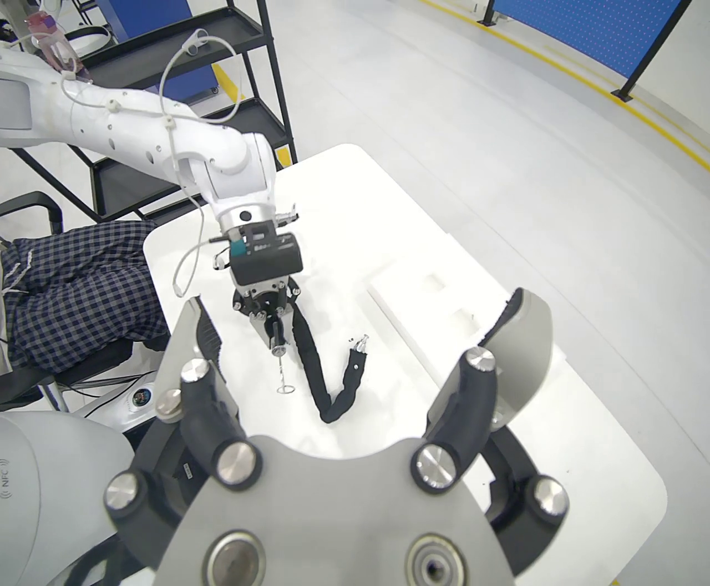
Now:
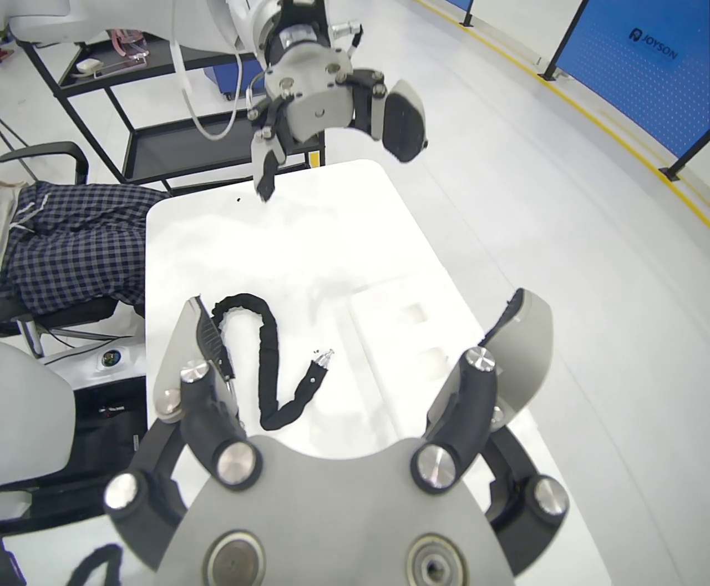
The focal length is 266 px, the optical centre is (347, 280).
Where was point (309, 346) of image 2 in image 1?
[343, 336]
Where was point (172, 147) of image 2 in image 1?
[137, 173]
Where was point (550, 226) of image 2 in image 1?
[523, 170]
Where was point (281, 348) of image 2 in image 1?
[317, 343]
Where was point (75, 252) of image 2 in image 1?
[78, 302]
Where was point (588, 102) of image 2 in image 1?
[533, 41]
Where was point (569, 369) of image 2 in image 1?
[568, 301]
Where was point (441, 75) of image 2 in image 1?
[385, 41]
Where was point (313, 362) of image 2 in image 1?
[351, 350]
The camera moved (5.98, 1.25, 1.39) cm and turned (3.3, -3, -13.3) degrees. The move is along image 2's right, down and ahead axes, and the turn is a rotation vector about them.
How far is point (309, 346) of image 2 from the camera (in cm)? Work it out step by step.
Match in image 1: (343, 336)
Lens distortion: small
Corrected for the turn = (343, 336) rotated by (-3.3, 3, 13.3) degrees = (342, 351)
Parallax in x = 342 - 309 = 33 px
Pixels from centre = 342 - 347 = -5 px
Depth = (focal length * move right - pixels from centre * move ahead) / parallax = (266 * 5.98 - (-5) * 1.39) / 33 = (1590.68 - (-6.95)) / 33 = 1597.63 / 33 = 48.4 cm
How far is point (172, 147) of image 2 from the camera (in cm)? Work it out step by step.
Match in image 1: (137, 173)
Lens distortion: too large to triangulate
Depth by eye: about 104.6 cm
